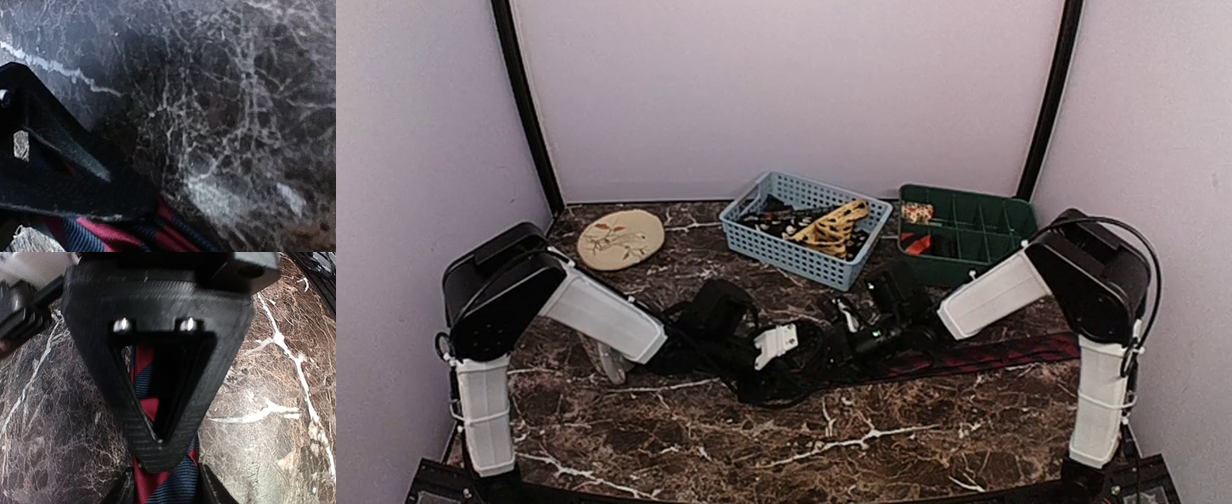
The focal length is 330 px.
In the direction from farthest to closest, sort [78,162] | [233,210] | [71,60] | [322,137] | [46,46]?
[46,46], [71,60], [78,162], [233,210], [322,137]

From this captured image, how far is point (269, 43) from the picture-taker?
0.07 meters

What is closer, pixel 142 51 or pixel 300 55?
pixel 300 55

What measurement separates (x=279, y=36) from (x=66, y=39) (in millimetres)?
106

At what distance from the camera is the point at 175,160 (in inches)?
3.94

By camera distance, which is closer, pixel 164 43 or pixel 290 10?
pixel 290 10

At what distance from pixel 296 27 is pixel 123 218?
6.7 centimetres

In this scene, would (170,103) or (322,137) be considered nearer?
(322,137)

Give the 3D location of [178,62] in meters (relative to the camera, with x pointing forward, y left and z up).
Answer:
(0.093, -0.003, 0.018)

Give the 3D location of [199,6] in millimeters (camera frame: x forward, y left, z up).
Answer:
(84, -9, 31)

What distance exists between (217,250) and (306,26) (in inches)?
2.48

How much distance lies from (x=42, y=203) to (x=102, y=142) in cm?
3.2

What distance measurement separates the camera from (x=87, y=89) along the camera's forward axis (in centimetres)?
13.5

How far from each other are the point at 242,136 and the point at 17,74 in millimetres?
85

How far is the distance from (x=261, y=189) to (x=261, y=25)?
3.8 cm

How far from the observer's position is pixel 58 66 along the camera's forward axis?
0.15 metres

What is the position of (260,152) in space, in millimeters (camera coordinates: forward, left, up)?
(77, -22, -6)

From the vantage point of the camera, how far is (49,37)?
16.0 centimetres

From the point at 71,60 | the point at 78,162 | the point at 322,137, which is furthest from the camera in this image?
the point at 71,60

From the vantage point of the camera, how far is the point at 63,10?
144 millimetres

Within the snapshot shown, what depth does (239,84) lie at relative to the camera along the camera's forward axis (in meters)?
0.08

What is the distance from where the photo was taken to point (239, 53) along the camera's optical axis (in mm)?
78

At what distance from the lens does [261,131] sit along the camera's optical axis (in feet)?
0.25
